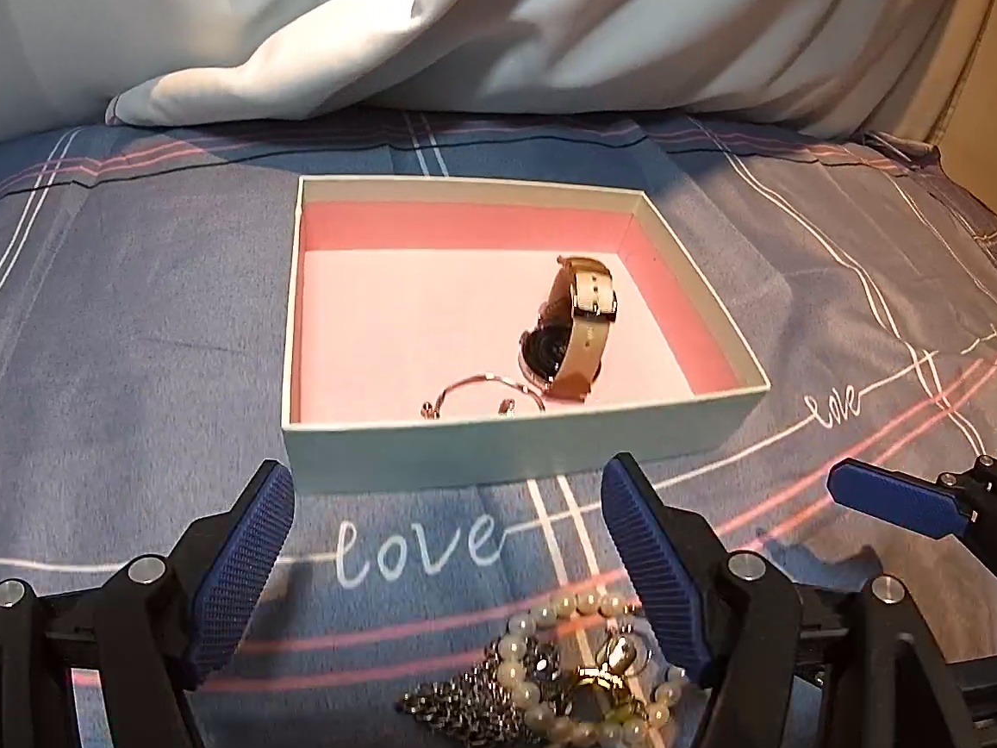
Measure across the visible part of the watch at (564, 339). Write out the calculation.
Real span: about 6.3 cm
Edges: (548, 395), (588, 258)
Apparent span = sqrt((588 - 548)^2 + (395 - 258)^2) = 143 px
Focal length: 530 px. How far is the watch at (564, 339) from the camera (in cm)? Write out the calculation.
Distance from the camera = focal length * real span / apparent span = 530 * 6.3 / 143 = 23.3 cm
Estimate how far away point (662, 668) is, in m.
0.154
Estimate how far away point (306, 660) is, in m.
0.144
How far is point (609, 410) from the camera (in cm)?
17.9
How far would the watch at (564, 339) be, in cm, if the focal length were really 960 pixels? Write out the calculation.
Distance from the camera = focal length * real span / apparent span = 960 * 6.3 / 143 = 42.3 cm
